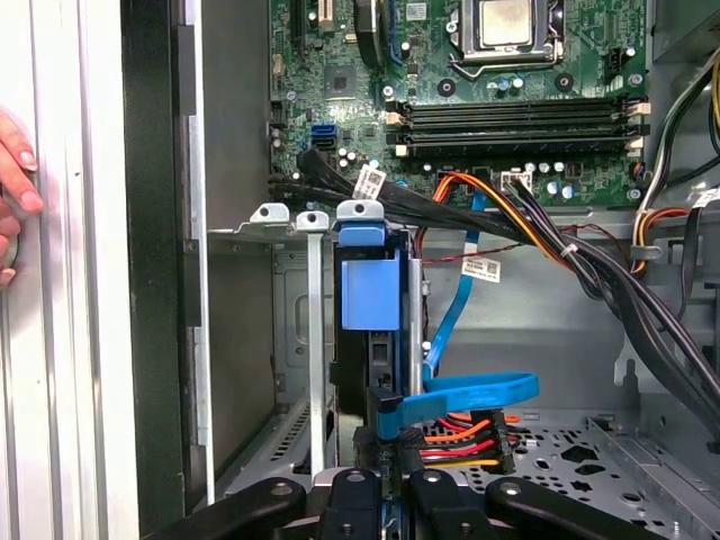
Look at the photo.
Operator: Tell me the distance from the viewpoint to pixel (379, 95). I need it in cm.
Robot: Around 30.3 cm
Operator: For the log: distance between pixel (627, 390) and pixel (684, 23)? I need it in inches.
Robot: Around 9.3 in
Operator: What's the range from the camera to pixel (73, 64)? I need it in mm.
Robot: Around 349 mm
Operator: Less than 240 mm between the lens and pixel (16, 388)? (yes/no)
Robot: No
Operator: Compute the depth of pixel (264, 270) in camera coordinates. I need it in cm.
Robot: Around 30.8 cm
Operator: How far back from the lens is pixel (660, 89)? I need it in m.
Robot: Around 0.291 m
